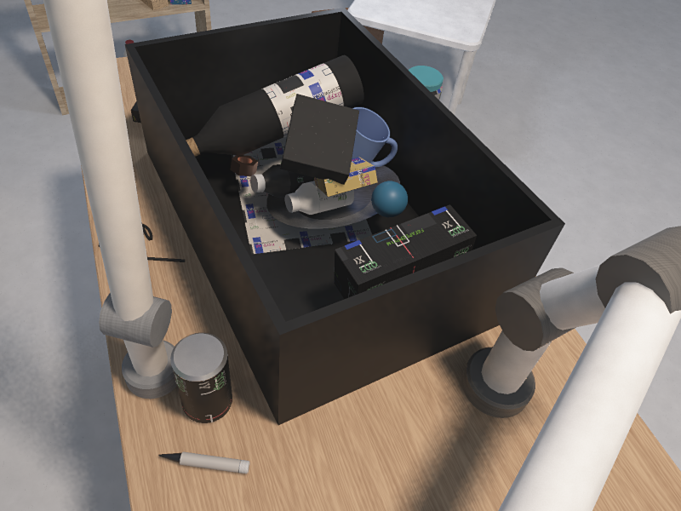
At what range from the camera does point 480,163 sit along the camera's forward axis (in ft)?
2.716

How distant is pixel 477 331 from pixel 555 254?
1.103m

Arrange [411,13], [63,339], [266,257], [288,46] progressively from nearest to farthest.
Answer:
[266,257] < [288,46] < [63,339] < [411,13]

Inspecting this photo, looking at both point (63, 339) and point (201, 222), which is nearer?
point (201, 222)

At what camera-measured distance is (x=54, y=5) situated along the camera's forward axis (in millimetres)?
414

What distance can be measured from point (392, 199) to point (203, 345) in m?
0.359

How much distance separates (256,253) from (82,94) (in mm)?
499

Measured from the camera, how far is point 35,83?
218.4 centimetres

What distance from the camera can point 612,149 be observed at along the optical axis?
2.246 metres

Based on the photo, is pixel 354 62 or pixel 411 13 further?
pixel 411 13

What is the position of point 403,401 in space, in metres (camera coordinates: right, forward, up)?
(0.087, 0.792, -0.202)

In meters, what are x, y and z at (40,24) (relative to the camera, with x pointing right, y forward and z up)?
(-0.969, 1.844, 0.746)

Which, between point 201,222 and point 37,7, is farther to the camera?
point 37,7

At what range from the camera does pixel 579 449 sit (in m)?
0.423

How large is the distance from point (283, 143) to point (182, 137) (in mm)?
371

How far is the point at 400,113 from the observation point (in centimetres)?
97.7

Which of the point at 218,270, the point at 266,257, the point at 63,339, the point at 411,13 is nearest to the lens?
the point at 218,270

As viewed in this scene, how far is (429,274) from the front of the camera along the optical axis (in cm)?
65.7

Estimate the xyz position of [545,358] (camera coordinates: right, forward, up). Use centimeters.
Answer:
(30.8, 85.8, -15.5)

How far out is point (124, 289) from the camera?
0.614 metres

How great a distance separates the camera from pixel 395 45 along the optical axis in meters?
2.613

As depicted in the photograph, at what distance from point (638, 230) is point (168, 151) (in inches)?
66.51

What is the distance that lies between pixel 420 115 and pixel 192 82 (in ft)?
1.325
